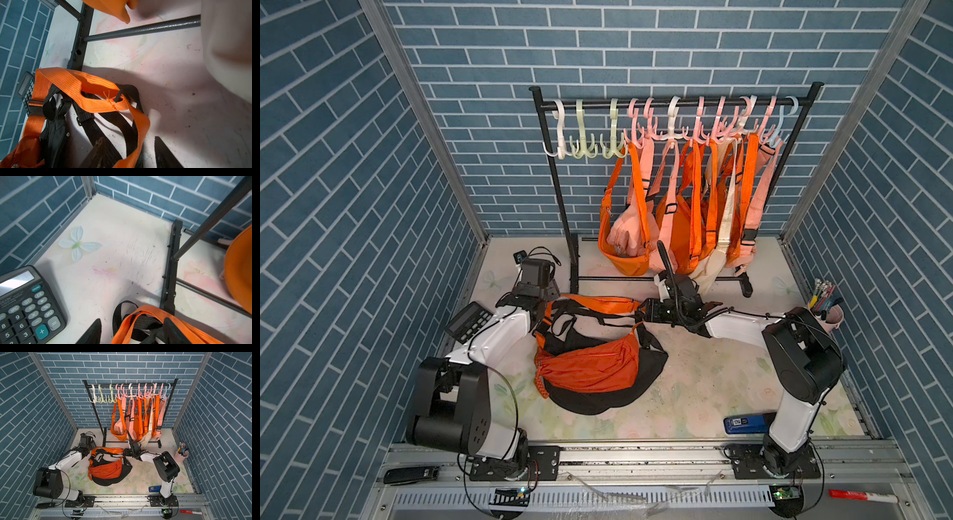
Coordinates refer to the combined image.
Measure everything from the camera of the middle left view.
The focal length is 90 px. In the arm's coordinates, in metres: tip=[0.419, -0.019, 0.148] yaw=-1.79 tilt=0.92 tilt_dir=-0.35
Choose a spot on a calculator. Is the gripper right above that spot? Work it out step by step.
Calculator: pixel (26, 306)
Spot straight below the gripper: (123, 316)
Gap right in the picture ≈ -0.186 m
Gap up in the picture ≈ 0.017 m
Picture right, in the arm's axes = (cos(yaw), sin(yaw)) = (cos(-1.79), sin(-1.79)) = (-0.217, -0.976)
Picture up, in the arm's axes = (-sin(yaw), cos(yaw)) = (0.976, -0.217)
Move = gap right × picture right + gap up × picture up = -0.186 × (-0.217, -0.976) + 0.017 × (0.976, -0.217) = (0.057, 0.178) m
Goal = tip + move = (0.419, -0.019) + (0.057, 0.178) = (0.476, 0.159) m
Length of the move = √(0.057² + 0.178²) = 0.187 m
Lined up (within 0.02 m)? 0.187 ≥ 0.02, so no
